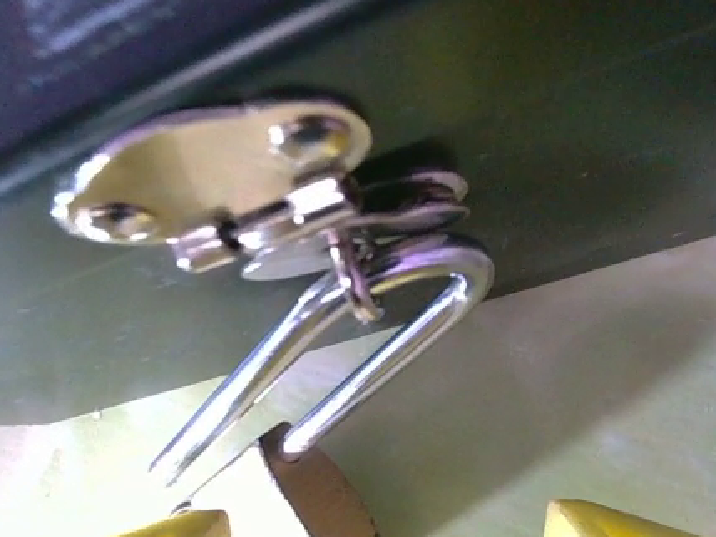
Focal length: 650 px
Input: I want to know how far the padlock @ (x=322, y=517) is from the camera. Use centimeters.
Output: Roughly 10.2 cm.
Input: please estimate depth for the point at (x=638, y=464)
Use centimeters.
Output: About 9.8 cm from the camera.
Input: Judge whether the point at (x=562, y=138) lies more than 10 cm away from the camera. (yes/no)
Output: No
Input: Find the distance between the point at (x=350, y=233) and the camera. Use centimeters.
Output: Approximately 6.5 cm.
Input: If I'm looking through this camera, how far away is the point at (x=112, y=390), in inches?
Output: Looks like 5.0 in.
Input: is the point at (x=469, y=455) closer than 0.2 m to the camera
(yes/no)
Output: Yes
